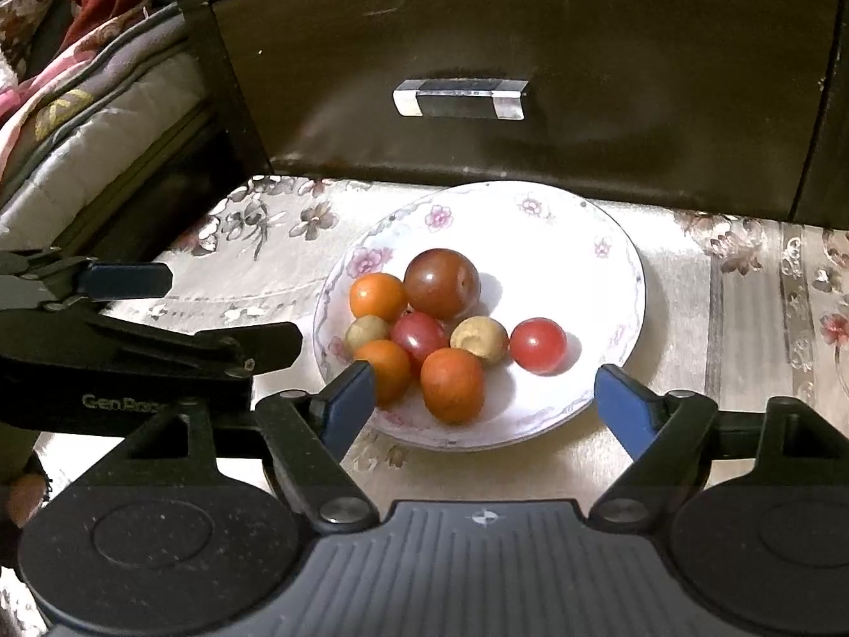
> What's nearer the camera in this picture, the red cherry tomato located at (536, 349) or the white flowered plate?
red cherry tomato
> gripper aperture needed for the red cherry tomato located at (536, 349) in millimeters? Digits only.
28
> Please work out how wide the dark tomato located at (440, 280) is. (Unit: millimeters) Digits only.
43
